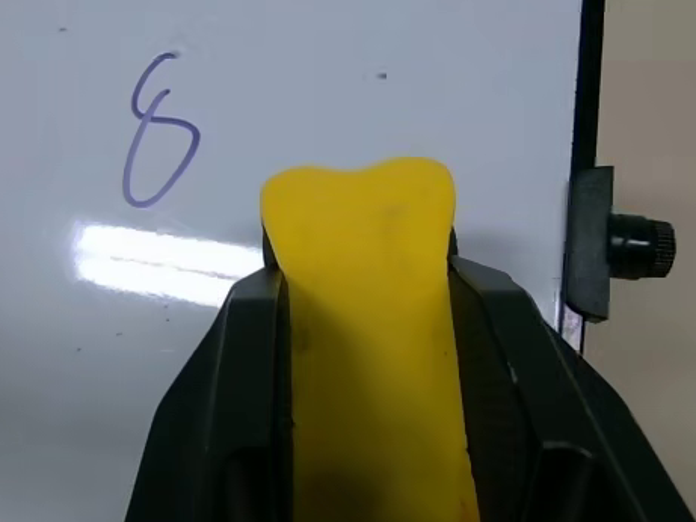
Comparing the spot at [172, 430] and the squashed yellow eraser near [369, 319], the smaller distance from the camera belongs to the spot at [172, 430].
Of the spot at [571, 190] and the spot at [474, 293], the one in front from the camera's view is the spot at [474, 293].
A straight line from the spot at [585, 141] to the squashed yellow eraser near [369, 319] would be 67 mm long.
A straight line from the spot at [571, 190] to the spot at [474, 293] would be 50 mm long.
